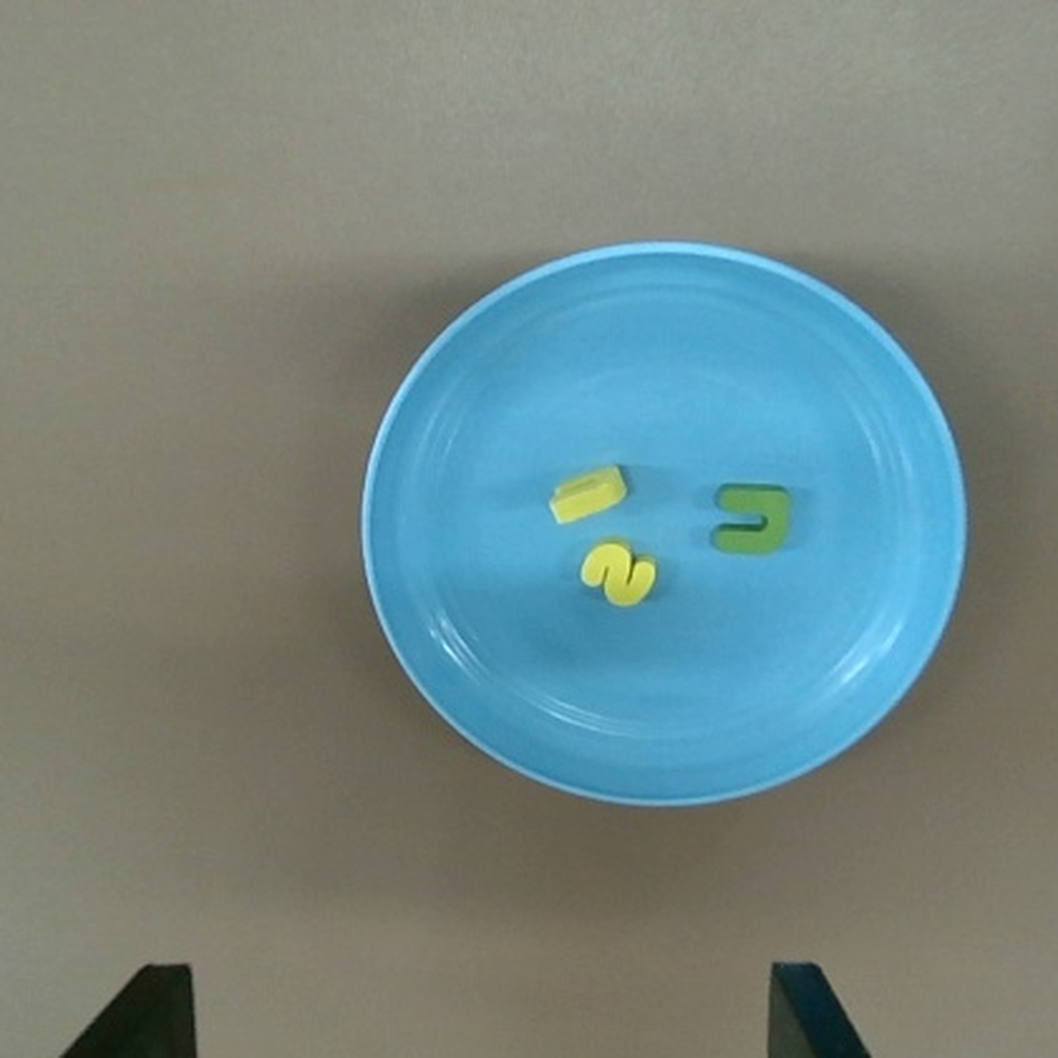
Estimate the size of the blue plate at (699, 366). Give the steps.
Real size ≈ 19.5 cm
Edges: (364, 525), (963, 525)
Size in pixels = 963 − 364 = 599 px
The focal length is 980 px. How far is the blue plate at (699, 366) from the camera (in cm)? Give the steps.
Distance = focal length × real size / size in pixels = 980 × 19.5 / 599 = 31.9 cm
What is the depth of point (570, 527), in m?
0.341
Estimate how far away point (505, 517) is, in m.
0.340
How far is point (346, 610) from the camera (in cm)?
36.8
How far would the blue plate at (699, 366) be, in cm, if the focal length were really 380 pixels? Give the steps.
Distance = focal length × real size / size in pixels = 380 × 19.5 / 599 = 12.4 cm
